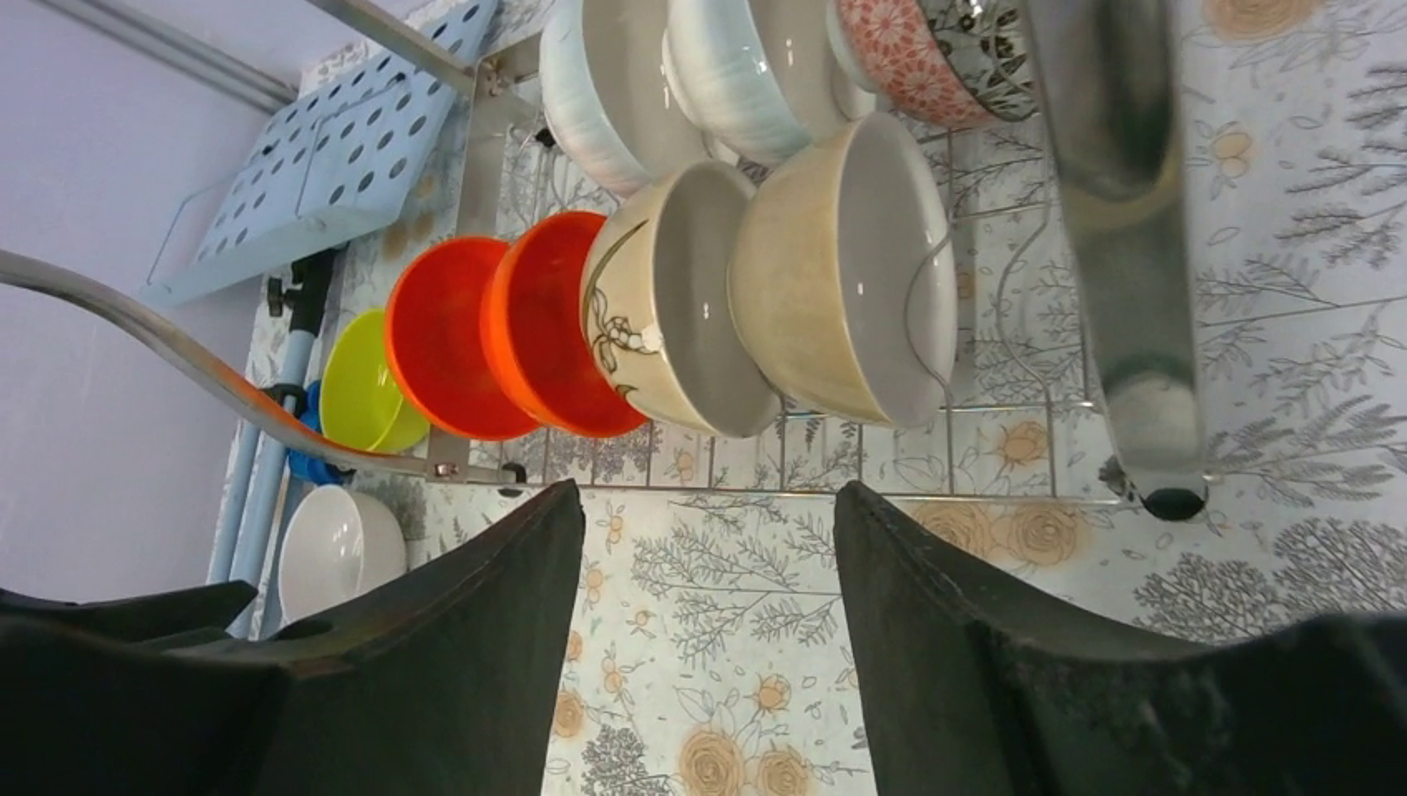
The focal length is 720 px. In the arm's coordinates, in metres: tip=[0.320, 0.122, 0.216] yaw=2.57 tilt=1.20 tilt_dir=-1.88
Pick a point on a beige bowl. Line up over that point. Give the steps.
Beige bowl: pixel (671, 357)
Spot straight below the gripper: (976, 539)
Error right in the image ≈ -0.067 m
Error up in the image ≈ 0.062 m
Image right, in the arm's axes = (cos(yaw), sin(yaw)) = (cos(2.57), sin(2.57)) = (-0.841, 0.541)
Image up, in the arm's axes = (-sin(yaw), cos(yaw)) = (-0.541, -0.841)
Move = error right × image right + error up × image up = -0.067 × (-0.841, 0.541) + 0.062 × (-0.541, -0.841) = (0.023, -0.088) m
Target = tip + move = (0.320, 0.122) + (0.023, -0.088) = (0.343, 0.034) m
Length of the move = √(0.023² + (-0.088)²) = 0.091 m
Lined up before moving (within 0.02 m)? 0.091 ≥ 0.02, so no
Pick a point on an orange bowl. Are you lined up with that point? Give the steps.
Orange bowl: pixel (555, 382)
Spot straight below the gripper: (976, 539)
Error right in the image ≈ -0.160 m
Error up in the image ≈ 0.075 m
Image right, in the arm's axes = (cos(yaw), sin(yaw)) = (cos(2.57), sin(2.57)) = (-0.841, 0.541)
Image up, in the arm's axes = (-sin(yaw), cos(yaw)) = (-0.541, -0.841)
Move = error right × image right + error up × image up = -0.160 × (-0.841, 0.541) + 0.075 × (-0.541, -0.841) = (0.094, -0.150) m
Target = tip + move = (0.320, 0.122) + (0.094, -0.150) = (0.414, -0.028) m
Length of the move = √(0.094² + (-0.150)²) = 0.177 m
Lined up (within 0.02 m)? 0.177 ≥ 0.02, so no
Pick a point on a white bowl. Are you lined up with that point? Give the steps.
White bowl: pixel (369, 551)
Spot straight below the gripper: (976, 539)
Error right in the image ≈ -0.392 m
Error up in the image ≈ 0.005 m
Image right, in the arm's axes = (cos(yaw), sin(yaw)) = (cos(2.57), sin(2.57)) = (-0.841, 0.541)
Image up, in the arm's axes = (-sin(yaw), cos(yaw)) = (-0.541, -0.841)
Move = error right × image right + error up × image up = -0.392 × (-0.841, 0.541) + 0.005 × (-0.541, -0.841) = (0.327, -0.216) m
Target = tip + move = (0.320, 0.122) + (0.327, -0.216) = (0.647, -0.094) m
Length of the move = √(0.327² + (-0.216)²) = 0.392 m
Lined up (within 0.02 m)? 0.392 ≥ 0.02, so no
